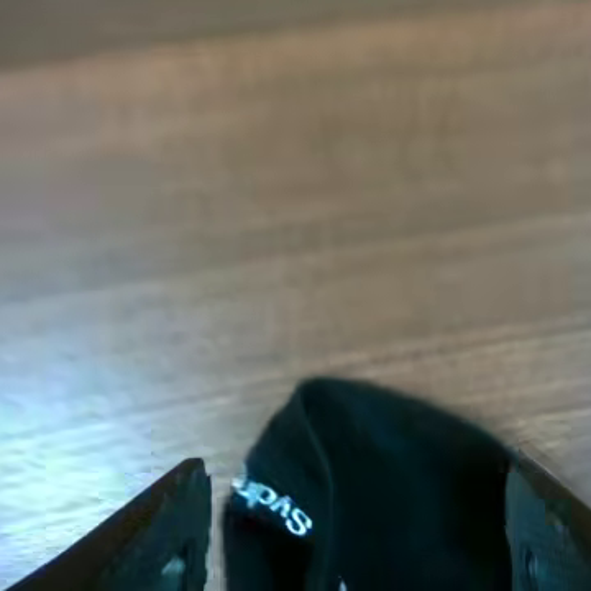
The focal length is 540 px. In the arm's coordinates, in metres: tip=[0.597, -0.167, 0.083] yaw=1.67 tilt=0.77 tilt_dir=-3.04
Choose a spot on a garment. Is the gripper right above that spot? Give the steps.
Garment: at (384, 501)
Spot straight below the gripper: (360, 477)
Offset right in the picture ≈ 0.008 m
Offset up in the picture ≈ -0.007 m
Picture right, in the arm's axes = (cos(yaw), sin(yaw)) = (cos(1.67), sin(1.67)) = (-0.099, 0.995)
Picture up, in the arm's axes = (-sin(yaw), cos(yaw)) = (-0.995, -0.099)
Move = offset right × picture right + offset up × picture up = 0.008 × (-0.099, 0.995) + (-0.007) × (-0.995, -0.099) = (0.006, 0.009) m
New position = tip + move = (0.597, -0.167) + (0.006, 0.009) = (0.603, -0.158) m
Length of the move = √(0.006² + 0.009²) = 0.011 m
Lined up (within 0.02 m)? 0.011 < 0.02, so yes
